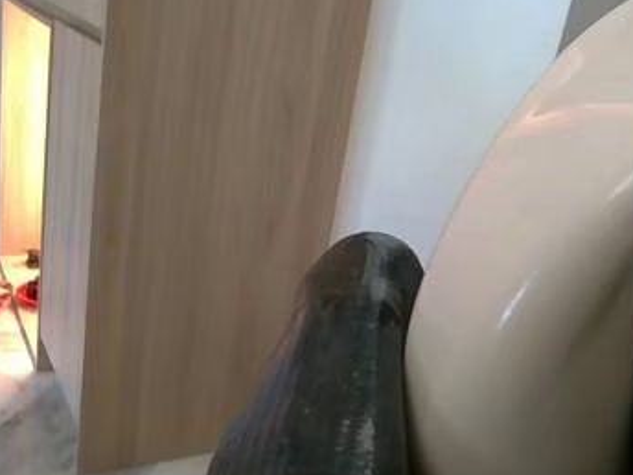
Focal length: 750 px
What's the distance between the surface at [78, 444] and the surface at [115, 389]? About 114 millimeters
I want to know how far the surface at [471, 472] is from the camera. About 59 millimeters
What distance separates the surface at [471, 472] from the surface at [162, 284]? About 1198 millimeters
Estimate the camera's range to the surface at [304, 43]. About 1182 millimeters
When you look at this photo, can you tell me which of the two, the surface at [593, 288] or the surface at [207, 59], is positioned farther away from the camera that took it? The surface at [207, 59]
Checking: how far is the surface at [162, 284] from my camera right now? About 1227 millimeters
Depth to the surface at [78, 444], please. About 1267 millimeters
